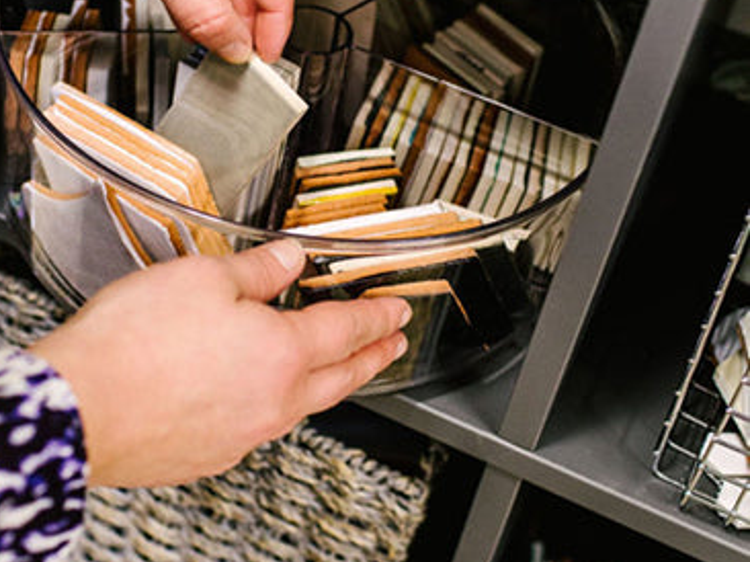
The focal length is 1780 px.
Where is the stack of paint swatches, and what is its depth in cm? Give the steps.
Pixel: (470, 150)
Opposite edges: (363, 99), (570, 204)
Size in pixels = sqrt((570 - 363)**2 + (204 - 99)**2) = 232 px
Actual size ~ 11.8 cm
Distance = focal length * actual size / size in pixels = 1780 * 11.8 / 232 = 90.5 cm
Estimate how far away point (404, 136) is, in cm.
91.7
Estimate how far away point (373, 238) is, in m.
0.846
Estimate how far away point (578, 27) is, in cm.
101.9
